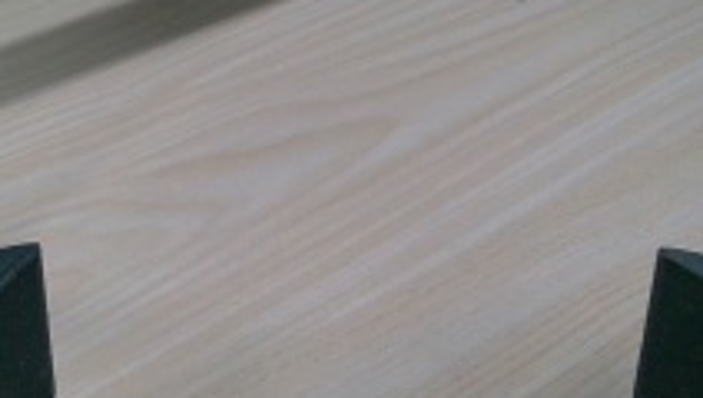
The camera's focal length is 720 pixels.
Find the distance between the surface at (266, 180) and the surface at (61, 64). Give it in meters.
0.109 metres
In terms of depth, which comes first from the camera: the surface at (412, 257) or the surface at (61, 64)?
the surface at (412, 257)
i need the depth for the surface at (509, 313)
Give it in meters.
0.195 metres
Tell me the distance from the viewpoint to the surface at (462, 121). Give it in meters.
0.254 metres
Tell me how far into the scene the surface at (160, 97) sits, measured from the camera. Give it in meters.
0.262 metres
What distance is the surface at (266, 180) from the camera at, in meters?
0.231 metres
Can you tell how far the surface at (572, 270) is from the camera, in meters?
0.206 metres
